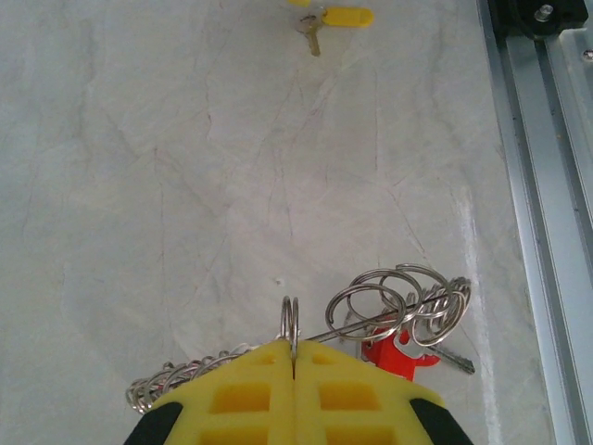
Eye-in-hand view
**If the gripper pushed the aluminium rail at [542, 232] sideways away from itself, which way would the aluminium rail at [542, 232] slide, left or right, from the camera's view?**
right

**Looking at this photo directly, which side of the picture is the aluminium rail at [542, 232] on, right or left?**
right

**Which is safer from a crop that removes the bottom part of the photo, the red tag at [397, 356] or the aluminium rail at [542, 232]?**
the aluminium rail

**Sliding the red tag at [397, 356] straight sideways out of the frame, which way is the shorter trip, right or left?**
right

